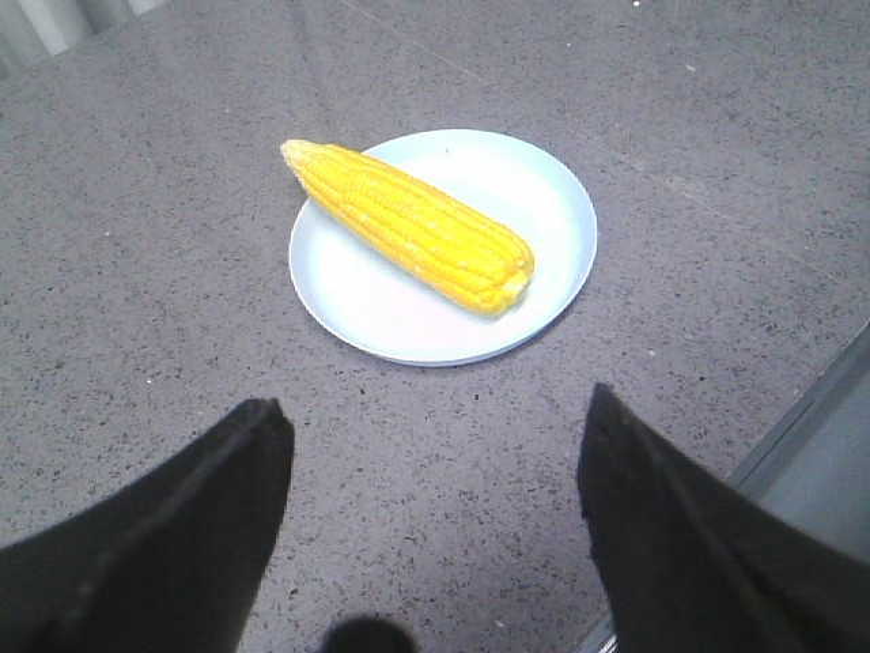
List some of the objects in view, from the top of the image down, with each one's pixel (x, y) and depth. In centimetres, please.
- yellow corn cob: [472, 259], 35.3 cm
- white plate: [364, 299], 39.1 cm

